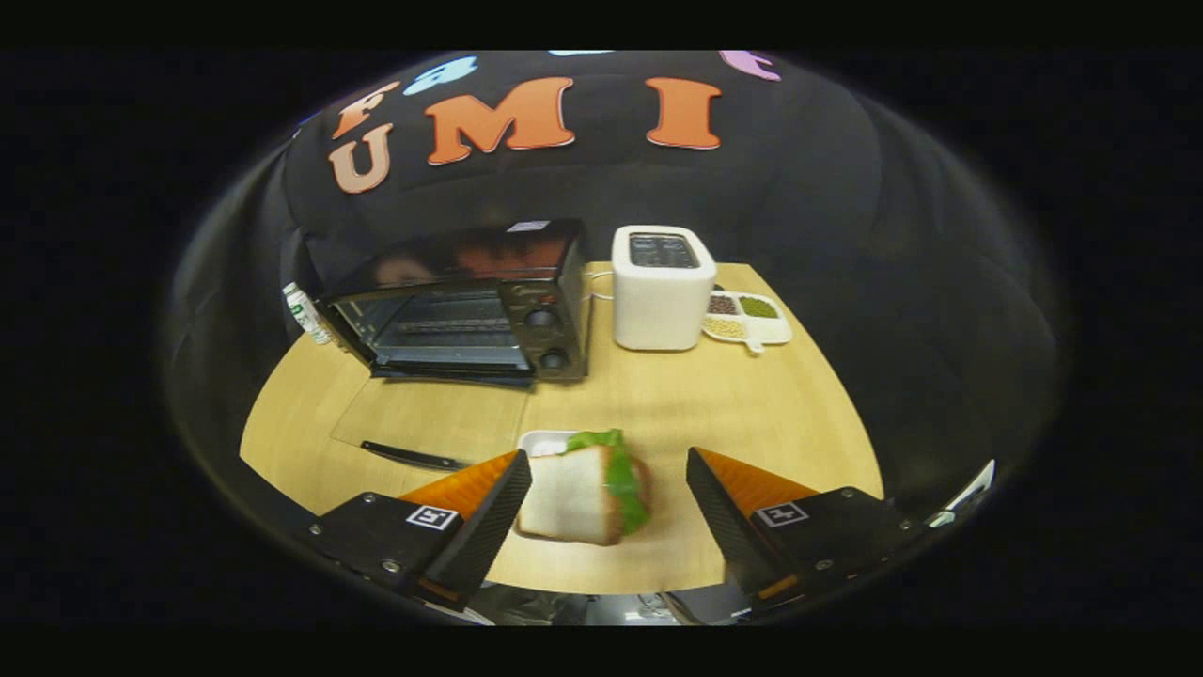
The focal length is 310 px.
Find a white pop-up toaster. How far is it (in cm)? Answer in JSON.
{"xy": [662, 261], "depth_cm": 35.6}
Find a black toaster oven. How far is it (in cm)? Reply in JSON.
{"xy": [486, 335], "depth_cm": 42.6}
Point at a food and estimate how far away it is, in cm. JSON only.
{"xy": [586, 501], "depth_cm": 18.9}
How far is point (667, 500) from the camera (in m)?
0.281
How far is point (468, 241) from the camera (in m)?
0.351
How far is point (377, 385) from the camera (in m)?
0.409
